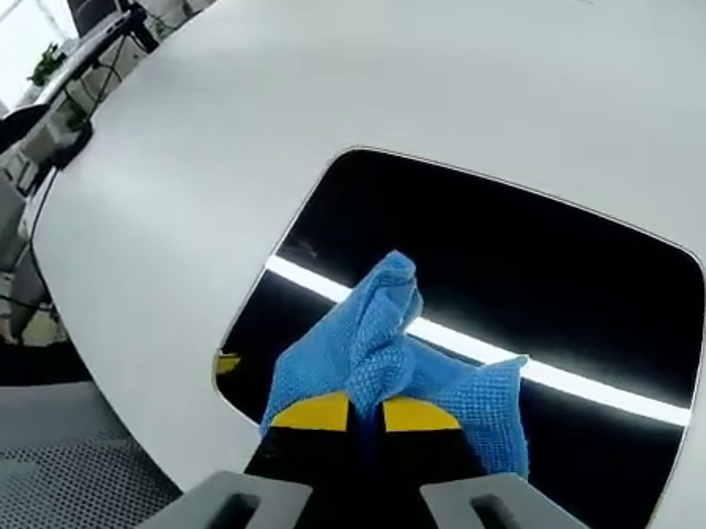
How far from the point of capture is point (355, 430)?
0.087 meters

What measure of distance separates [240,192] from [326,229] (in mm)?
76

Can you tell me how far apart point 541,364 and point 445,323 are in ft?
0.153

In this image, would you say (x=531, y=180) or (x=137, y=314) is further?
(x=137, y=314)

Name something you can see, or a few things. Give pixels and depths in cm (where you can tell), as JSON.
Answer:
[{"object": "mesh chair", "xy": [30, 477]}, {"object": "dark rectangular mirror", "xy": [505, 265]}, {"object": "blue cleaning cloth", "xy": [377, 344], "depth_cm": 10.7}]

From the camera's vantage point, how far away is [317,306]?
0.511 feet

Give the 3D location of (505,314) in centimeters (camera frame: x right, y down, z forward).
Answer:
(6.5, 2.2, 13.1)

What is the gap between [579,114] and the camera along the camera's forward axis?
0.552ft

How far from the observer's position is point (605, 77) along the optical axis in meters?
0.176

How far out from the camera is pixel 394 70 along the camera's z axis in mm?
228

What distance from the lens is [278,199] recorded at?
0.196 metres

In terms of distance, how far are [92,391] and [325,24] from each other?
1.393 ft

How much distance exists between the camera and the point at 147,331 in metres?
0.182

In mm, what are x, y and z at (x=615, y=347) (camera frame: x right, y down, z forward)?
(116, 39, 109)

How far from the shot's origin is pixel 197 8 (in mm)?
2996

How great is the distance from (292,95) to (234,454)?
0.849 feet

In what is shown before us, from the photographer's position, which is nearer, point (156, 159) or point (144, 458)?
point (144, 458)

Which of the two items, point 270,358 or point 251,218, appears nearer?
point 270,358
